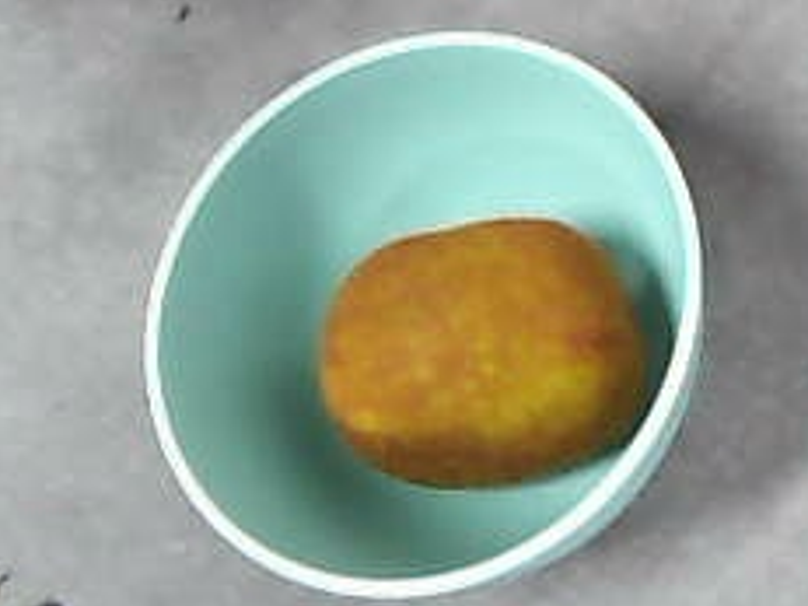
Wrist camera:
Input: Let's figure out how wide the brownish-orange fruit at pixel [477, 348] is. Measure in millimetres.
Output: Around 67 millimetres across.
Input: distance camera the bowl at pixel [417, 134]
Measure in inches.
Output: I'd estimate 14.4 inches.
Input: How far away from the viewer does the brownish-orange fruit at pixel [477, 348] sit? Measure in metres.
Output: It's 0.324 metres away.
